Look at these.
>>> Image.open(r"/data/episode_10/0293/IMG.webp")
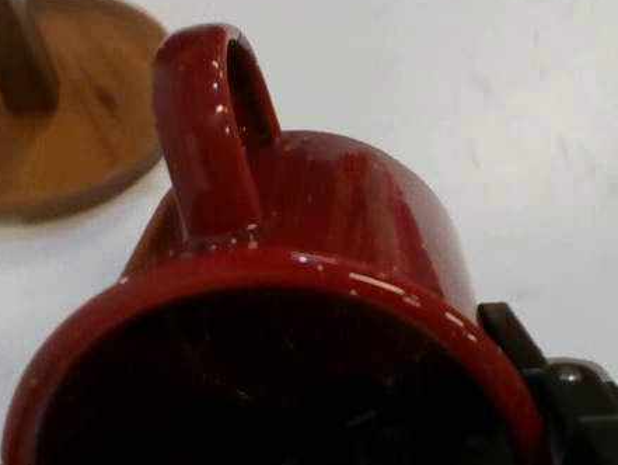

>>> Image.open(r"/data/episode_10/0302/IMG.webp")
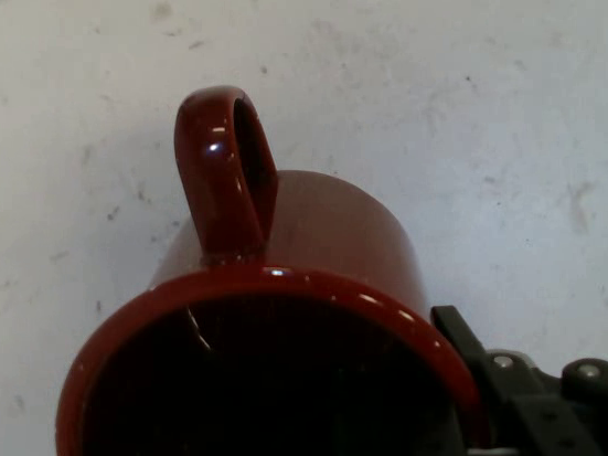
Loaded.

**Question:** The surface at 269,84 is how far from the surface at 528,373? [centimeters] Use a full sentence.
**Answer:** The distance from the surface at 528,373 to the surface at 269,84 is 20.2 cm.

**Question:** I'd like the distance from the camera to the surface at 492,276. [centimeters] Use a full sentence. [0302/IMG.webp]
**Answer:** The distance between the camera and the surface at 492,276 comes out to 26.5 cm.

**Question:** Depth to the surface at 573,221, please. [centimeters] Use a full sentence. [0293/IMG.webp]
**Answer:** Judging by eye, the surface at 573,221 is 37.4 cm from the camera.

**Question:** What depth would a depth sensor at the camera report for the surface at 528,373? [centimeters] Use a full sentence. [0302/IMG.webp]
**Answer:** The z-distance from the camera to the surface at 528,373 is 13.3 cm.

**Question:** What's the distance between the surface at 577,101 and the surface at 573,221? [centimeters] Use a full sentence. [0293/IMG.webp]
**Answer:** Going straight from the surface at 577,101 to the surface at 573,221 covers 7.3 cm.

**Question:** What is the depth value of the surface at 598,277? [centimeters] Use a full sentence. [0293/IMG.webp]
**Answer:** The camera depth at the surface at 598,277 is 35.7 cm.

